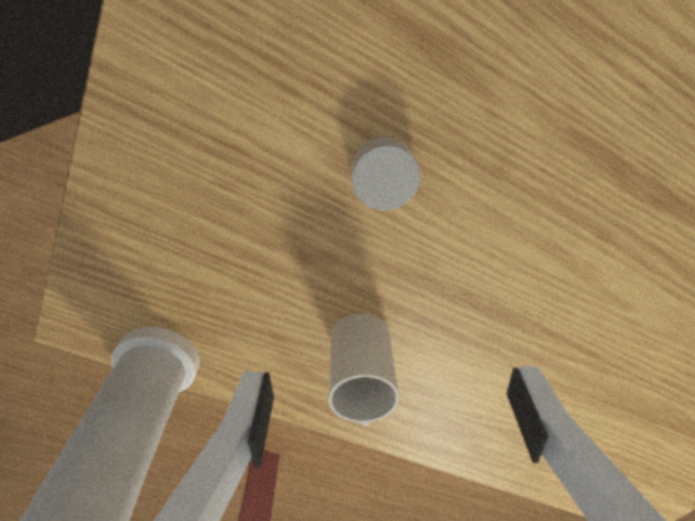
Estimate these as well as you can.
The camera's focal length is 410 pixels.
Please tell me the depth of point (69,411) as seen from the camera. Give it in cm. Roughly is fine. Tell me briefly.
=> Close to 190 cm.
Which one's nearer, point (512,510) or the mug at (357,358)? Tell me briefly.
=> The mug at (357,358) is nearer.
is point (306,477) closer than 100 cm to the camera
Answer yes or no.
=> No
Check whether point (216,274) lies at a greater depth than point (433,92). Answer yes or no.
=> Yes
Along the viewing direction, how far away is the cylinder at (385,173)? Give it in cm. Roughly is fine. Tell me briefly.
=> It's 34 cm away.
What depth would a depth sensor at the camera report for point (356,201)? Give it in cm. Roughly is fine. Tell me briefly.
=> Depth: 38 cm.
